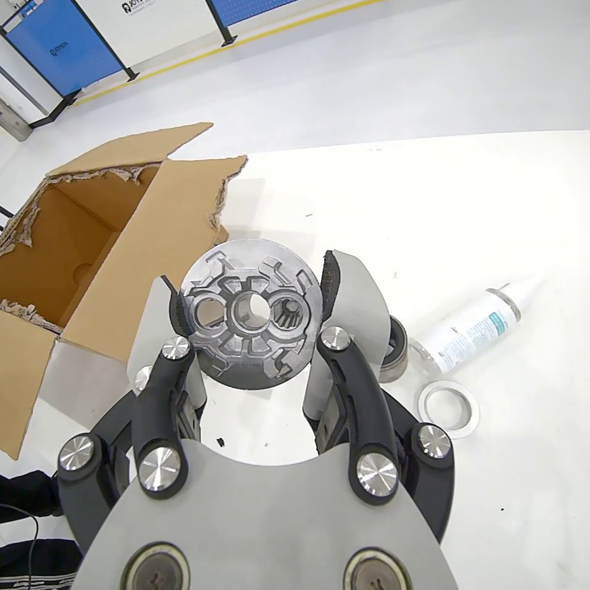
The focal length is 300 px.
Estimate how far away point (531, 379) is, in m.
0.254
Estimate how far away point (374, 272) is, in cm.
36.8
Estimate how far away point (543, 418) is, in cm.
23.8
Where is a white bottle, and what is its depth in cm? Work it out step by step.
Pixel: (468, 331)
Edge pixels: (467, 304), (493, 342)
Span in pixels = sqrt((493 - 467)**2 + (342 - 304)**2) = 46 px
Physical span ~ 4.0 cm
Distance = focal length * physical span / span in pixels = 300 * 4.0 / 46 = 26.1 cm
